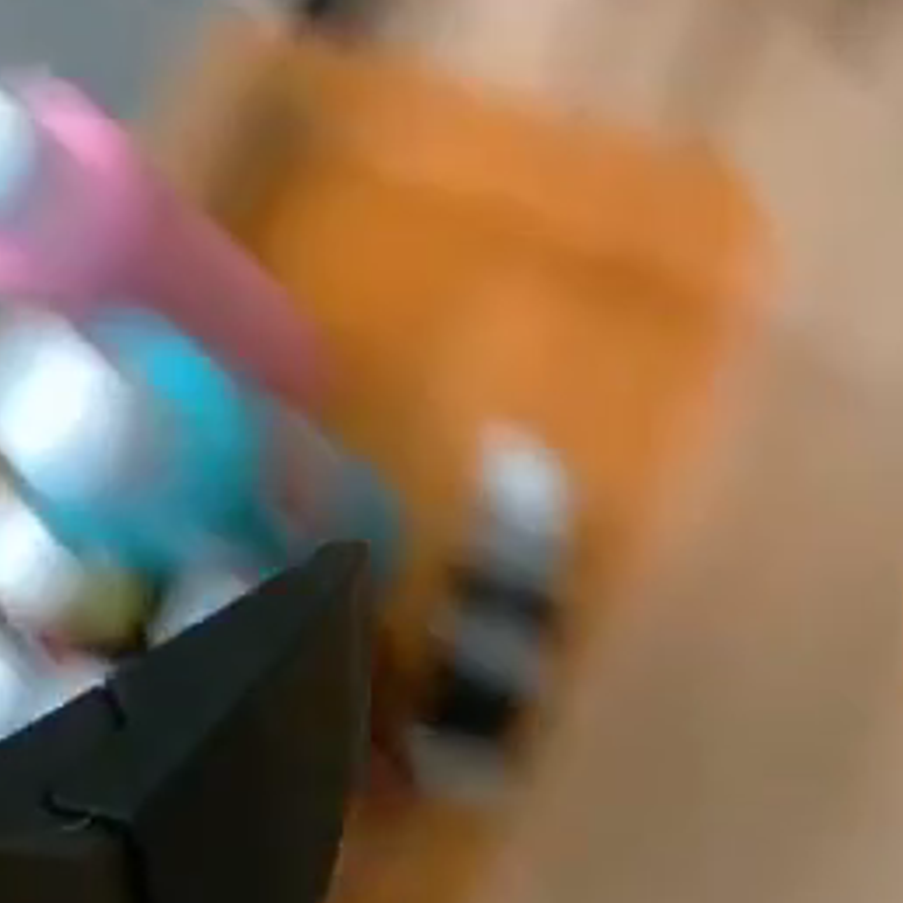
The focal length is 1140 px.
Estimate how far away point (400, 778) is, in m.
0.344
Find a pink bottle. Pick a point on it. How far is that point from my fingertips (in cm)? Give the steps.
Where the fingertips would meet: pixel (651, 621), depth ~ 11.0 cm
Pink bottle: pixel (54, 218), depth ~ 24.4 cm
Ahead = object depth - fingertip depth = 24.4 - 11.0 = 13.4 cm
Right of the fingertips ~ -11.7 cm
Down from the fingertips ~ -6.3 cm
Straight-line distance = sqrt(ahead**2 + right**2 + down**2) = sqrt(13.4**2 + (-11.7)**2 + (-6.3)**2) = 18.9 cm
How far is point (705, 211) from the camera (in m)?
0.326
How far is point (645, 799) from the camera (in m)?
0.329
